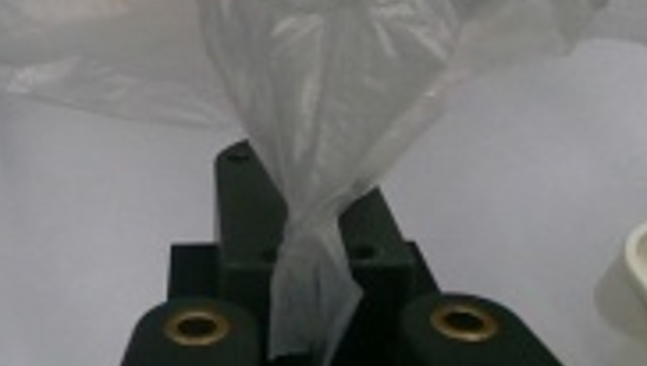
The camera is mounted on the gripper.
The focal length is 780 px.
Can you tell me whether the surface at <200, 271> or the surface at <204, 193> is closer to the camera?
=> The surface at <200, 271>.
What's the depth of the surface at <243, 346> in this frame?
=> 6.8 cm.
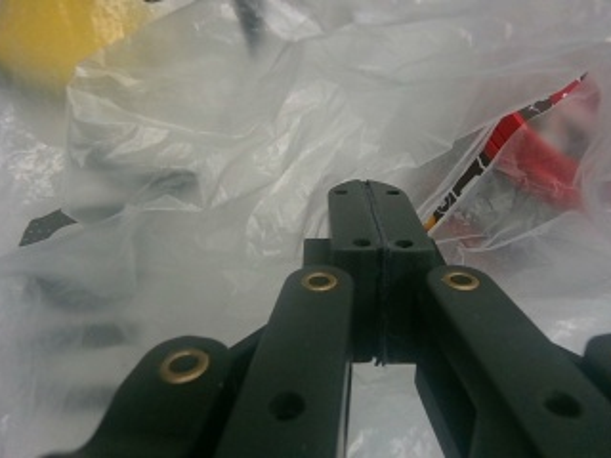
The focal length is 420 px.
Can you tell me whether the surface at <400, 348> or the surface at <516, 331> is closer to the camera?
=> The surface at <516, 331>.
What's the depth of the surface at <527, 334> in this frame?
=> 5.9 cm.
